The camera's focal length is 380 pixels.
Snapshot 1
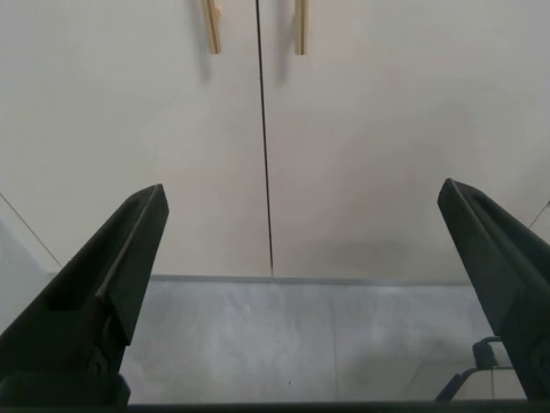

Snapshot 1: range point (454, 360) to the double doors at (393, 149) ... 46.5 cm
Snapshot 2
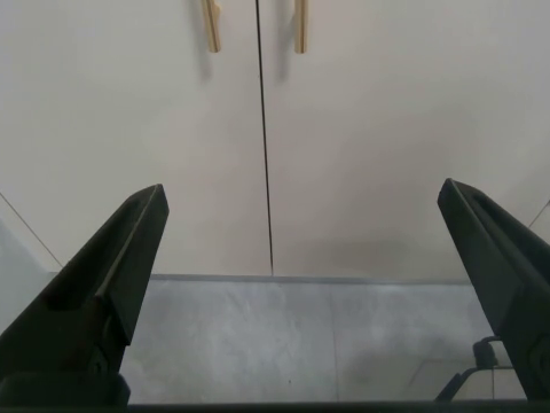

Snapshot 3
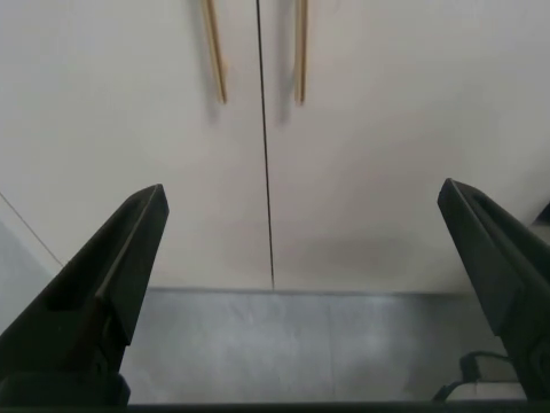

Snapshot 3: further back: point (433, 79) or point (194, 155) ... Point (194, 155)
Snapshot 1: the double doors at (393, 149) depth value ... 44.1 cm
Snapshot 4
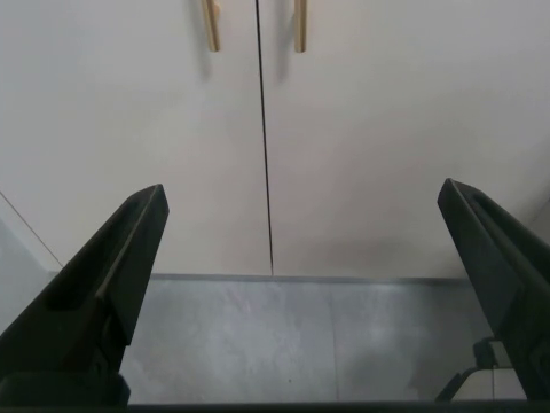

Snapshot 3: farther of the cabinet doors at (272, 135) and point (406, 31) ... The cabinet doors at (272, 135)
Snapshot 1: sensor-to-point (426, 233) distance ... 56.9 cm
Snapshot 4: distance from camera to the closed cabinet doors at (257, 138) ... 43.2 cm
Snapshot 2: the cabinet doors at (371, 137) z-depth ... 42.7 cm
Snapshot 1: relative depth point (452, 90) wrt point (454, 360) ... -30.2 cm
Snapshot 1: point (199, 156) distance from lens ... 45.2 cm
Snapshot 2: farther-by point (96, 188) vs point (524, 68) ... 13.7 cm
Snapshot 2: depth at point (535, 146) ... 43.7 cm
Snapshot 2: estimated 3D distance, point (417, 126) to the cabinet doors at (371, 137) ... 5.0 cm
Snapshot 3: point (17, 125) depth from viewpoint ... 41.9 cm
